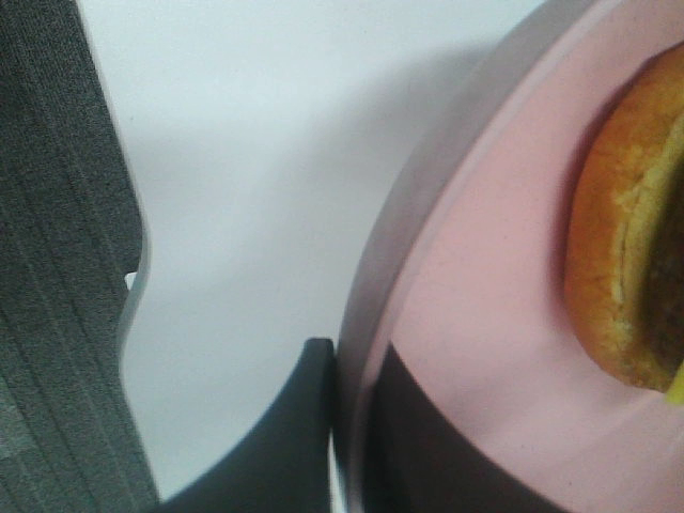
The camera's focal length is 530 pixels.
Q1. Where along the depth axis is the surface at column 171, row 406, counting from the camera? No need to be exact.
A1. Roughly 22 cm

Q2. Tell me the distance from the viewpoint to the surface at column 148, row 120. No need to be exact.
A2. Roughly 19 cm

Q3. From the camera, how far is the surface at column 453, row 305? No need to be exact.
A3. Roughly 12 cm

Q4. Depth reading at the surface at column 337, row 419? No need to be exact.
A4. Roughly 10 cm

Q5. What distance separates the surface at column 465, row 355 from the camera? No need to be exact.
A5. Roughly 13 cm

